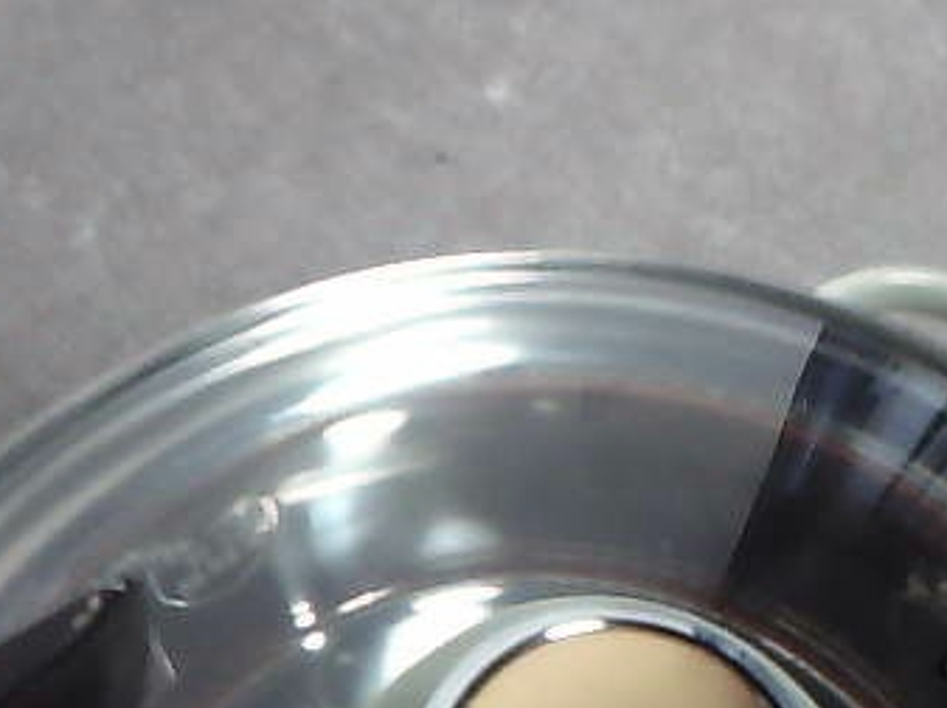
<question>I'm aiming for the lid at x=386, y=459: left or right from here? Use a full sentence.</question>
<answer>The lid at x=386, y=459 lies to the gripper's left.</answer>
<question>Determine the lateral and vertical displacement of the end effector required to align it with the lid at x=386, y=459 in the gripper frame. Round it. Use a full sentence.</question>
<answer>In the end effector's frame, pointing the fingers straight at the lid at x=386, y=459 calls for a shift of 3 centimeters to the left and 3 centimeters down.</answer>
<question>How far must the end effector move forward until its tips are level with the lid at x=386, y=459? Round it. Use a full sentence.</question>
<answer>Along the tool axis, the lid at x=386, y=459 sits beyond the tool tip by 11 centimeters.</answer>
